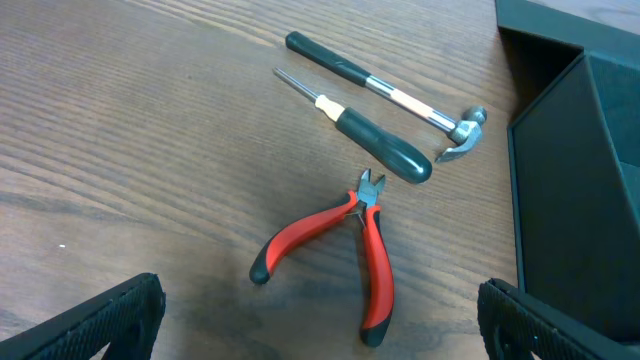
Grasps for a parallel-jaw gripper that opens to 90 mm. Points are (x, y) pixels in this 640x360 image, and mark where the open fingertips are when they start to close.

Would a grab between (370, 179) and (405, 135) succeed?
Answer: Yes

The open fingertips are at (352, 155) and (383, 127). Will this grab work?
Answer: Yes

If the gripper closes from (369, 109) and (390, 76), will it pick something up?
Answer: Yes

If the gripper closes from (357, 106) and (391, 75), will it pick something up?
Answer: Yes

